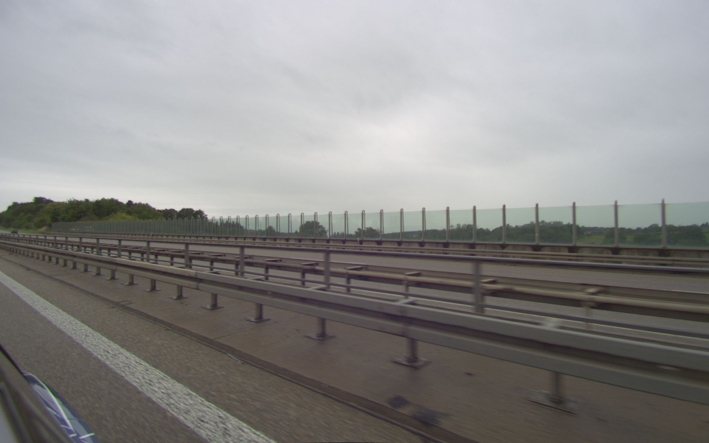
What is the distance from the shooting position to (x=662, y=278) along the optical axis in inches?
597

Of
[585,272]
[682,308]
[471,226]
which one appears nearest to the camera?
[682,308]

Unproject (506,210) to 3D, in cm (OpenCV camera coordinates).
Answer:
(1027, -61, 2400)

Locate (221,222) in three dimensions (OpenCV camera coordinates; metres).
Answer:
(-16.53, 0.23, 47.85)

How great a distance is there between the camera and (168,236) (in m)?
58.5

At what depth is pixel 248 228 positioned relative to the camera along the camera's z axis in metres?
44.2

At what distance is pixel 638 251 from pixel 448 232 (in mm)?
10897

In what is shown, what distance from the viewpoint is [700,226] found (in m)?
18.0

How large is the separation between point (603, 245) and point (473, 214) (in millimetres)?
7586

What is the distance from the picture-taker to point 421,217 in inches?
1105

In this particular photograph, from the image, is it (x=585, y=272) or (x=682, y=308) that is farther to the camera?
(x=585, y=272)

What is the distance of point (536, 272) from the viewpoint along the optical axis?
667 inches

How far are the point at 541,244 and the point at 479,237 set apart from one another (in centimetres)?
396

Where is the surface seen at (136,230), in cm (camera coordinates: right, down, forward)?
(-3913, 185, 6779)

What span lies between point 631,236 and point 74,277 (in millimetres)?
24645

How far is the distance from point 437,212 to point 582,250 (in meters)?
9.56

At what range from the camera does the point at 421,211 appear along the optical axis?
92.2 feet

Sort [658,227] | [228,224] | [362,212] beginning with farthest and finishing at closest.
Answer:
[228,224] > [362,212] > [658,227]

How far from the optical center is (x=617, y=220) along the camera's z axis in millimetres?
20057

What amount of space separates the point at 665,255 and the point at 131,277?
23.6 metres

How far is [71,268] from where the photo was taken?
12847mm

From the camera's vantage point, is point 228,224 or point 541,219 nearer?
point 541,219

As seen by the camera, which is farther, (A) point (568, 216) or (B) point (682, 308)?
(A) point (568, 216)
